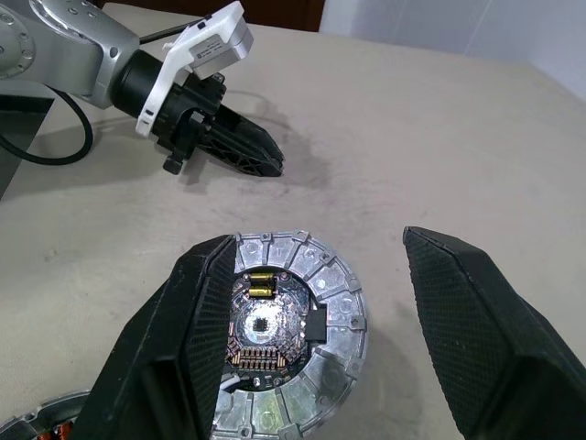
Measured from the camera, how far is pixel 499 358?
61mm

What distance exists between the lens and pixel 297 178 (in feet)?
1.089

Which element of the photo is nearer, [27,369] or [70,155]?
[27,369]

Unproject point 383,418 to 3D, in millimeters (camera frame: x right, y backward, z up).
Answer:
(48, -183, -101)

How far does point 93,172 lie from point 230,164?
0.112 m

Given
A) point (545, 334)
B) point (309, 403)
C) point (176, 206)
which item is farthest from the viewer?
point (176, 206)

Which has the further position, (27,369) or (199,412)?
(27,369)

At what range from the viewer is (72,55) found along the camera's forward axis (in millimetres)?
237

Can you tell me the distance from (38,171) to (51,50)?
0.102 metres

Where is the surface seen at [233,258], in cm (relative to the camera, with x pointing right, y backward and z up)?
(-1.5, -9.8, -1.1)

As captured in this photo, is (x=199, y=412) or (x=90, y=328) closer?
(x=199, y=412)

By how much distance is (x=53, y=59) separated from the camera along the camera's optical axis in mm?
234

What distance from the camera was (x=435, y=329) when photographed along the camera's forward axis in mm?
85

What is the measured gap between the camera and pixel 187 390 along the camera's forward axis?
6.4 centimetres

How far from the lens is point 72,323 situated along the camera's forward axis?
20.5cm

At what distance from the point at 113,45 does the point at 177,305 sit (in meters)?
0.247

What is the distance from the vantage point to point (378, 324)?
22.3 centimetres

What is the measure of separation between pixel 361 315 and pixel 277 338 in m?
0.038

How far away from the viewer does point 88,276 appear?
0.227 metres

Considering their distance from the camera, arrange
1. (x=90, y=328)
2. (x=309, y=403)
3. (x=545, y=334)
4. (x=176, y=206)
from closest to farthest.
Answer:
(x=545, y=334)
(x=309, y=403)
(x=90, y=328)
(x=176, y=206)

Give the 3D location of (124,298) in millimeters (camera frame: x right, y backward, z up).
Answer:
(-100, -220, -48)

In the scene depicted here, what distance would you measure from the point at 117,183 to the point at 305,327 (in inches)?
8.37

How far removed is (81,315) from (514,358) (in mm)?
219
